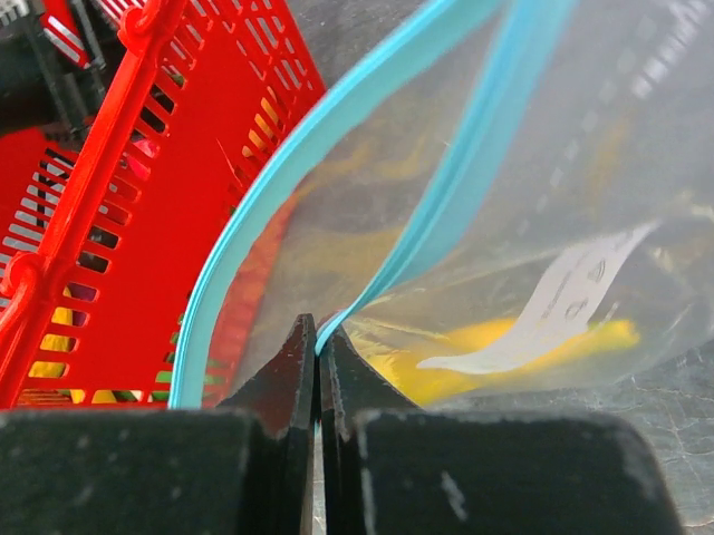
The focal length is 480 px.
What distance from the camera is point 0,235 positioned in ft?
1.529

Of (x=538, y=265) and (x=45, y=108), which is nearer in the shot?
(x=45, y=108)

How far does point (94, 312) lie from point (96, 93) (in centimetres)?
14.4

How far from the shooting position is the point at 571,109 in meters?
0.385

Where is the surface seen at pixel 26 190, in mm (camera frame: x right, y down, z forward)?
(-348, -82, 480)

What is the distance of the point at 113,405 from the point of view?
0.304 meters

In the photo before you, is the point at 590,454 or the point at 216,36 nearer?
the point at 590,454

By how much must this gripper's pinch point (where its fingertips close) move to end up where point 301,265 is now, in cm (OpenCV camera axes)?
(-4.0, -1.9, 30.2)

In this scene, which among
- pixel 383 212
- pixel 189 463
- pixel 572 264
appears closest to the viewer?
pixel 189 463

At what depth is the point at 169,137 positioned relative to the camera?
0.298m

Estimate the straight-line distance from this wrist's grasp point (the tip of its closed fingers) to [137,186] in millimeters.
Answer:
192

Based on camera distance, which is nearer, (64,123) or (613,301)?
(64,123)

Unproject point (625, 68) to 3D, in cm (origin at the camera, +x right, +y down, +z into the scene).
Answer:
(20.7, -15.4, 38.7)

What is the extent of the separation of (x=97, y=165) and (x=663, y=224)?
36.1 centimetres

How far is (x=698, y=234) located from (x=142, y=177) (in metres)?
0.365

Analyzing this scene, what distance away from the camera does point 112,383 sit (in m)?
0.296

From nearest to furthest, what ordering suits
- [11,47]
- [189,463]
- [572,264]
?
[189,463] < [11,47] < [572,264]

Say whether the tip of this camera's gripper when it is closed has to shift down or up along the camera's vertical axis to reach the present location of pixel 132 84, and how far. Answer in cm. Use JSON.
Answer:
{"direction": "up", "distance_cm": 11.8}

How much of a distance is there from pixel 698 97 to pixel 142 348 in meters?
0.433

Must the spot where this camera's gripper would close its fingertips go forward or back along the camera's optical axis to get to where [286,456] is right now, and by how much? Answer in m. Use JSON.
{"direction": "back", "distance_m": 0.105}

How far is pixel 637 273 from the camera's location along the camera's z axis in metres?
0.339

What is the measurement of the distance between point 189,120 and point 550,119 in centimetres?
27.1

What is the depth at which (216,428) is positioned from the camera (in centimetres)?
3.3

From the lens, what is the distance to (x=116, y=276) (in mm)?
282

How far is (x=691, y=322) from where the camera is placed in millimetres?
325

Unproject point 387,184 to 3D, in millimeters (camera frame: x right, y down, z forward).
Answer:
(27, -76, 443)

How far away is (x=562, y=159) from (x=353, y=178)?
0.585ft
